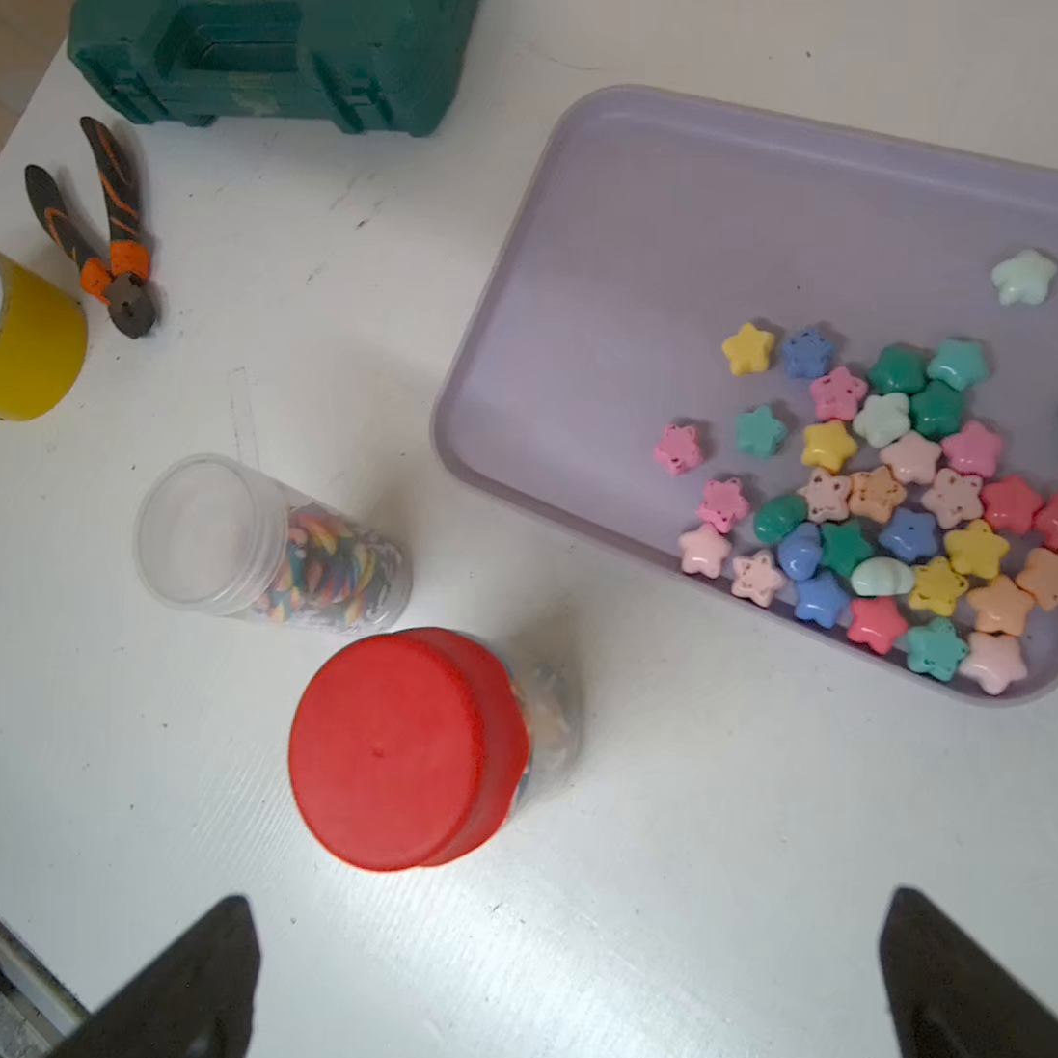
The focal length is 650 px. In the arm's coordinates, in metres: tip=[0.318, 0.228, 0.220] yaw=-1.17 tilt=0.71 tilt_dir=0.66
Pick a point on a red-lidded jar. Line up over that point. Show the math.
Red-lidded jar: at (403, 746)
Spot straight below the gripper: (655, 791)
Offset right in the picture ~ -0.065 m
Offset up in the picture ~ 0.021 m
Picture right, in the arm's axes = (cos(yaw), sin(yaw)) = (cos(-1.17), sin(-1.17)) = (0.390, -0.921)
Picture up, in the arm's axes = (-sin(yaw), cos(yaw)) = (0.921, 0.390)
Move = offset right * picture right + offset up * picture up = -0.065 * (0.390, -0.921) + 0.021 * (0.921, 0.390) = (-0.006, 0.068) m
New position = tip + move = (0.318, 0.228) + (-0.006, 0.068) = (0.312, 0.296) m
Length of the move = sqrt((-0.006)**2 + 0.068**2) = 0.068 m
Already lined up (within 0.02 m)? 0.068 >= 0.02, so no
